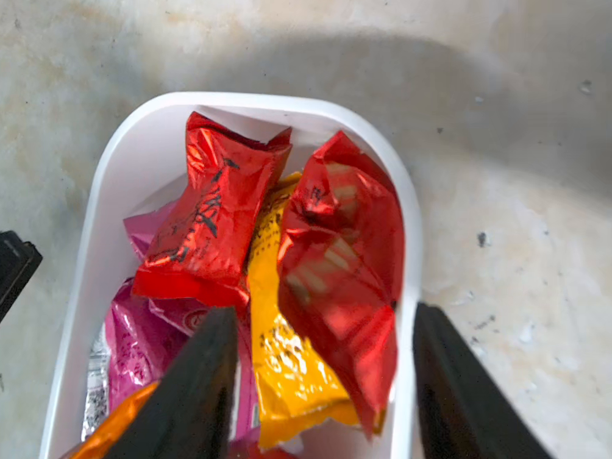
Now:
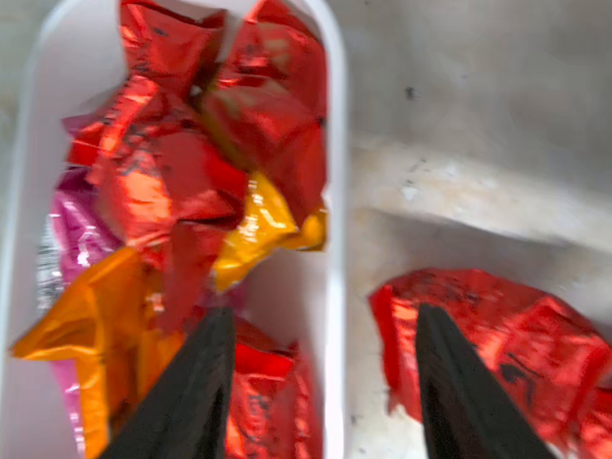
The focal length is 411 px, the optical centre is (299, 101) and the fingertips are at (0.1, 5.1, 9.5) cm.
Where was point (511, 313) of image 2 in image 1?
out of view
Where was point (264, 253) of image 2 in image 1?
[315, 415]
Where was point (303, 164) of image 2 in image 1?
[371, 359]
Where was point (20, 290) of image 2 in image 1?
[70, 393]
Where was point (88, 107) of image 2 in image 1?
[149, 205]
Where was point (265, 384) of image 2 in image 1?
out of view
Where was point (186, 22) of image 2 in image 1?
[254, 147]
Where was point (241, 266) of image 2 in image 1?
[288, 421]
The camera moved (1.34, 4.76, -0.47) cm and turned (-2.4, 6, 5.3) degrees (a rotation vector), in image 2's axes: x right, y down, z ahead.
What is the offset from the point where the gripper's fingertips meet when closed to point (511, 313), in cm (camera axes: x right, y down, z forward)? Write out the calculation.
In image 1: out of view, so can't triangulate
Depth by eye ~ 15.3 cm
Right of the camera ~ 7.9 cm
Down from the camera ~ 7.4 cm
Offset = (right, down, depth) - fingertips = (7.9, 7.4, 15.3) - (0.1, 5.1, 9.5) = (7.8, 2.3, 5.8) cm
Between the fingers? no
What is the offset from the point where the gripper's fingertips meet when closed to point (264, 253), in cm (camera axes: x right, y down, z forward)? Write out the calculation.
In image 1: (315, 415)
Lens distortion: small
Without the rotation = (315, 415) rotated by (2.4, -6, -5.3) degrees = (299, 387)
Shift in y = 387 - 253 = 134 px
Pixels from centre = 387 - 101 = 286 px
Depth = (focal length * move down - pixels from centre * move ahead) / shift = (411 * 4.76 - 286 * (-0.47)) / 134 = (1956.36 - (-134.42)) / 134 = 2090.78 / 134 = 15.6 cm
Right of the camera ~ -1.3 cm
Down from the camera ~ 5.4 cm
Offset = (right, down, depth) - fingertips = (-1.3, 5.4, 15.6) - (0.1, 5.1, 9.5) = (-1.4, 0.3, 6.1) cm
Between the fingers? no
